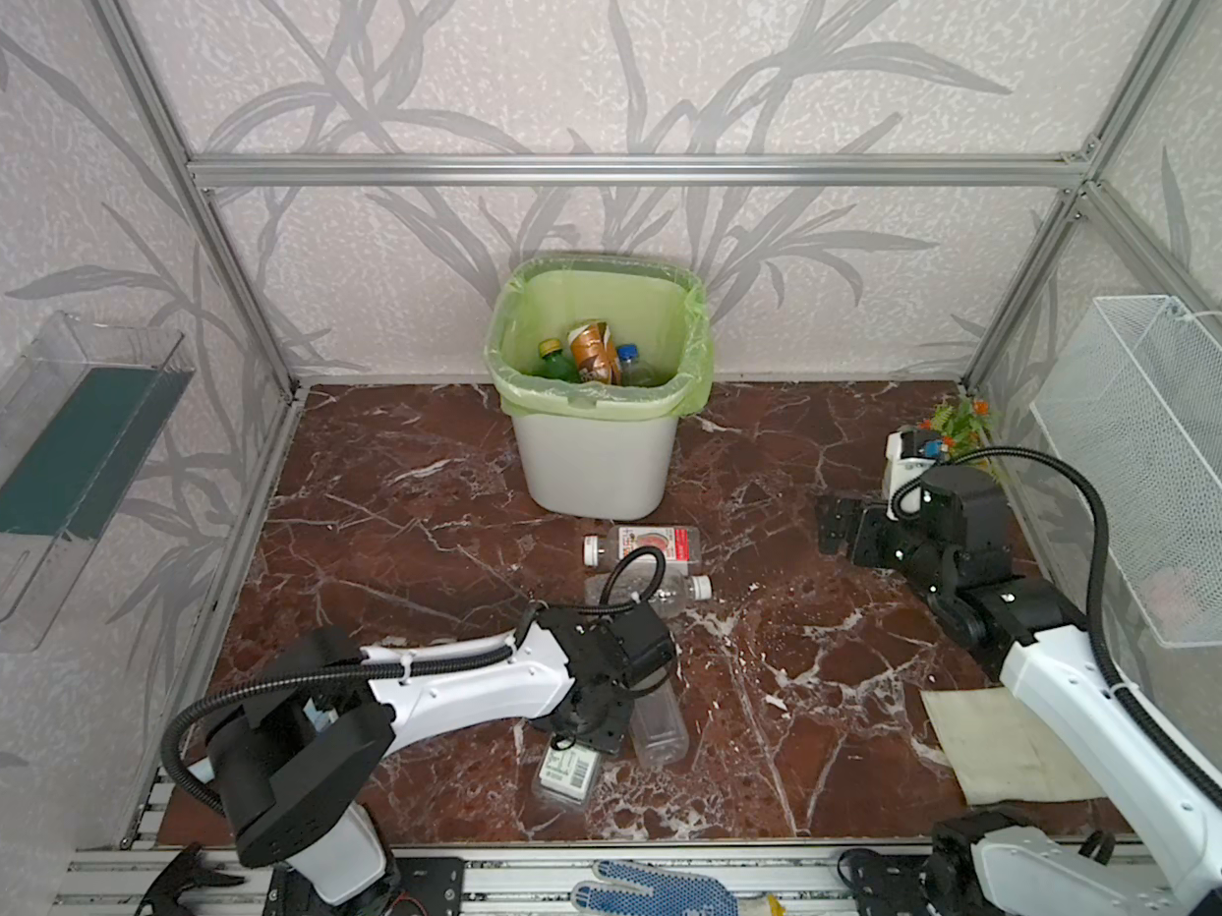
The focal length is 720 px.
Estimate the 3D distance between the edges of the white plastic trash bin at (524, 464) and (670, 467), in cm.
19.7
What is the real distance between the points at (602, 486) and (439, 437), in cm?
30.9
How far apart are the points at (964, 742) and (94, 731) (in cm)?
99.9
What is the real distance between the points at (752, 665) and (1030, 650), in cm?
42.4
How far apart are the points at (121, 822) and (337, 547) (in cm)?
39.5
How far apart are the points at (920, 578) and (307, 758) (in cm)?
52.4
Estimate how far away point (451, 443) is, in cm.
116.0
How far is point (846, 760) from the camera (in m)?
0.84
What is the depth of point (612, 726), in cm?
75.9
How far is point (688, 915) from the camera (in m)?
0.73
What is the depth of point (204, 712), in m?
0.43
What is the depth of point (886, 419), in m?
1.19
